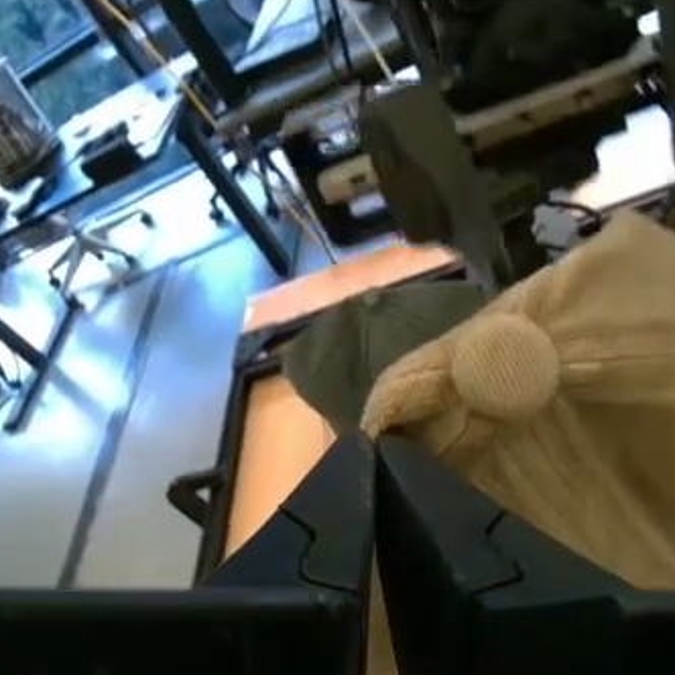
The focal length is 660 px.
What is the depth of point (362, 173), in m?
0.242
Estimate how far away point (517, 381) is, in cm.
10.6
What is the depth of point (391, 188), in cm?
23.0
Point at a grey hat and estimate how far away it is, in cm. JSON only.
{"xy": [387, 320], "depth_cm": 50.0}
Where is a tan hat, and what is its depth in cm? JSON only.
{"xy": [582, 397], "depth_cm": 11.5}
